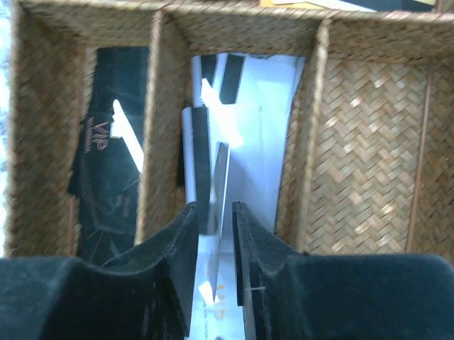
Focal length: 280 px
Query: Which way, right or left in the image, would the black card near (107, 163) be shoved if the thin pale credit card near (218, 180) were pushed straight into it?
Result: Left
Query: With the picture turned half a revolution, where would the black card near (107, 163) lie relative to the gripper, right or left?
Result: Right
